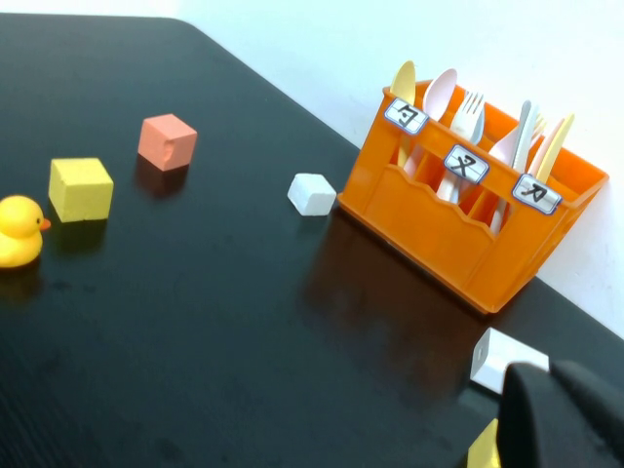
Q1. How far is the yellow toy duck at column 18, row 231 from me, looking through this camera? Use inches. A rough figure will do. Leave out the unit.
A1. 15

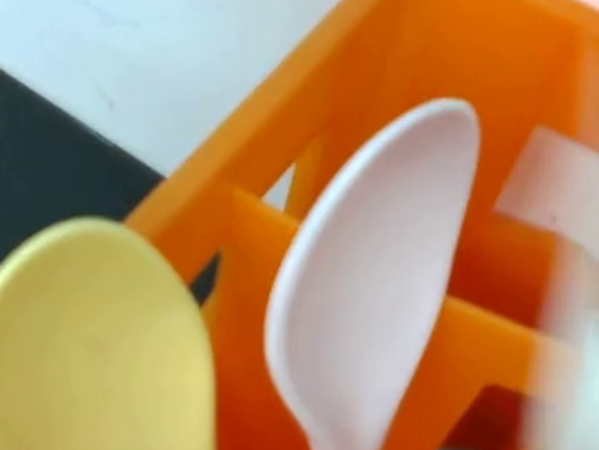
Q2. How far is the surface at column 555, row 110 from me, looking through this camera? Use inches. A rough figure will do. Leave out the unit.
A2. 9

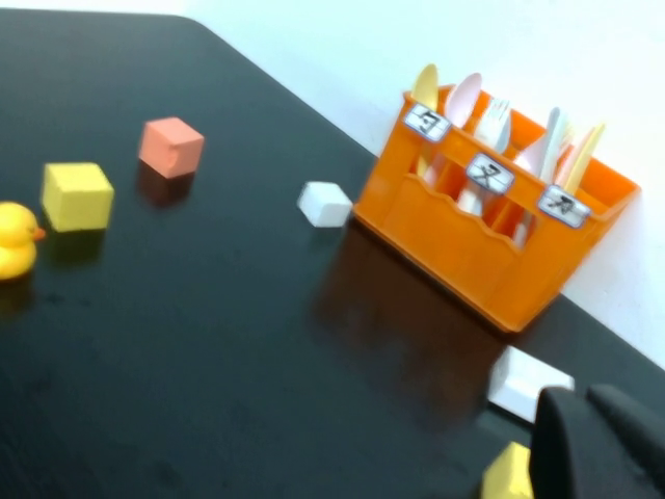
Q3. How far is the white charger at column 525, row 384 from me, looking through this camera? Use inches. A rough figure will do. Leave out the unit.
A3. 19

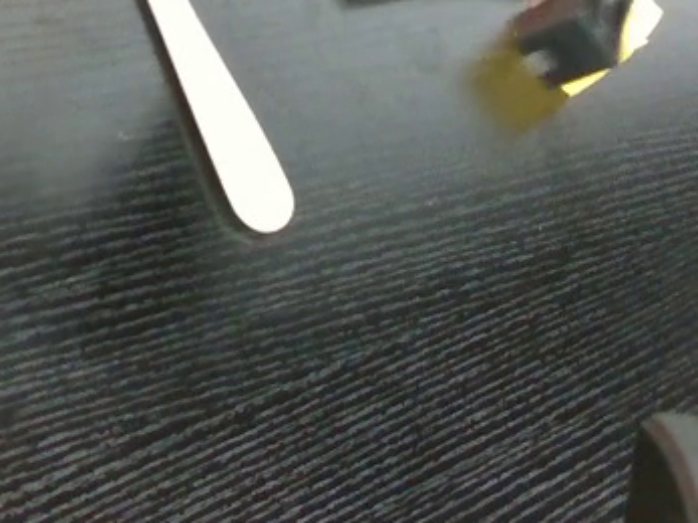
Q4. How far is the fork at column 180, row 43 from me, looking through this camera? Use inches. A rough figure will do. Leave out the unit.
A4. 16

